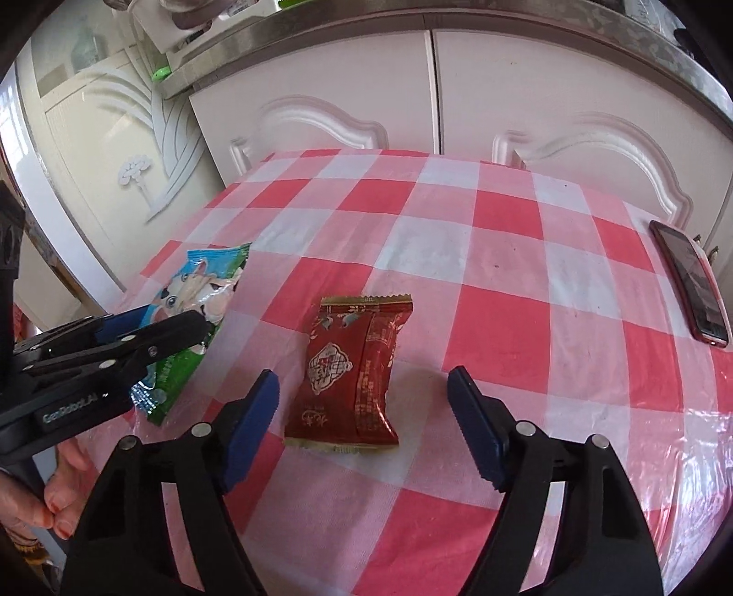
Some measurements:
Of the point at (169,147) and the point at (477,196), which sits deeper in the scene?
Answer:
point at (169,147)
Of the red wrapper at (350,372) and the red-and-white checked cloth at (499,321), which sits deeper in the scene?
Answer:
red-and-white checked cloth
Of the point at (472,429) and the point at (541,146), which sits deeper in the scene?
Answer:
point at (541,146)
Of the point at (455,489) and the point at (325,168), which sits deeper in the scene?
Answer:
point at (325,168)
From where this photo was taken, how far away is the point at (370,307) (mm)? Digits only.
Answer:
140
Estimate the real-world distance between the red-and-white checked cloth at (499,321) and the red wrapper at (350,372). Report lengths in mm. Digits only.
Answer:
85
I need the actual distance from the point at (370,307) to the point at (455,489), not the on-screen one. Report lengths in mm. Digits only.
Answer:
95
